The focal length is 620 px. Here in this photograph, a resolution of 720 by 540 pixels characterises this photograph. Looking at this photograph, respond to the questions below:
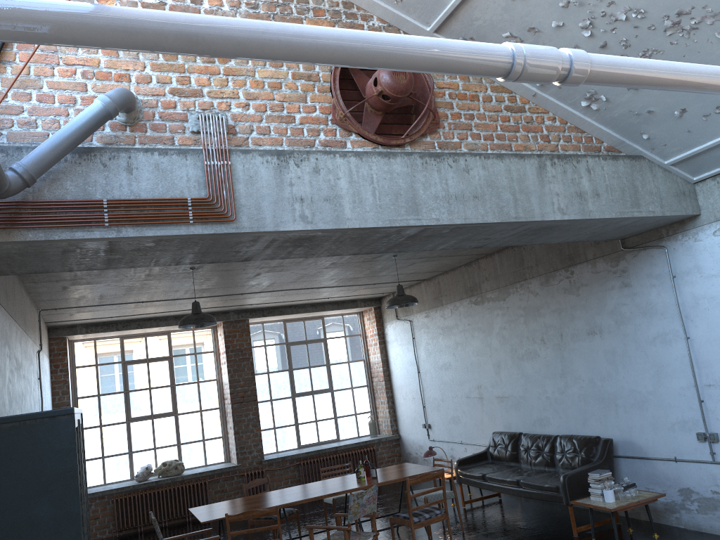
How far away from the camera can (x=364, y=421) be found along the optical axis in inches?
567

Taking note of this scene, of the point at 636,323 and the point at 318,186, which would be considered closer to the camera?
the point at 318,186

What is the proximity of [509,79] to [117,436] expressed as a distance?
487 inches

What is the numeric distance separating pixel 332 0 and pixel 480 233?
99.9 inches

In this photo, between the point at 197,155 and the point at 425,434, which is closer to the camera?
the point at 197,155

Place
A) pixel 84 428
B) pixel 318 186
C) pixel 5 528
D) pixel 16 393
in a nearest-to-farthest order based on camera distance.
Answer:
pixel 5 528, pixel 318 186, pixel 16 393, pixel 84 428

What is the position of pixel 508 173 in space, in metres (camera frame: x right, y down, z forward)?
(1.39, -0.90, 5.82)

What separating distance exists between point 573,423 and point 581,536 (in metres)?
1.70

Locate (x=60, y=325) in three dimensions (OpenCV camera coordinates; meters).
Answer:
(-5.50, 1.01, 11.47)

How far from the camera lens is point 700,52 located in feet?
16.8

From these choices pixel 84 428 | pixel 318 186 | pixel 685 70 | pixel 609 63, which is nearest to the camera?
pixel 609 63

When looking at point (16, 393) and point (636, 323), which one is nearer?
point (16, 393)

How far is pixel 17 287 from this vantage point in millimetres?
6951

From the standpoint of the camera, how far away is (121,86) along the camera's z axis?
470 cm

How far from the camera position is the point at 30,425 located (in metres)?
3.47

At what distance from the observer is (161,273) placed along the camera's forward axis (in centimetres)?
817

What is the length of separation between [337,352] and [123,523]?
5.61 meters

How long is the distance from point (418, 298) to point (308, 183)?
788cm

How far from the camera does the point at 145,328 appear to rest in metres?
12.2

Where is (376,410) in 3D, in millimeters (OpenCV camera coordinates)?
(383, 3252, 14454)

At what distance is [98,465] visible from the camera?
12135 mm

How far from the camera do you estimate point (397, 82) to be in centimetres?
524

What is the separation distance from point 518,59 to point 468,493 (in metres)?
9.95
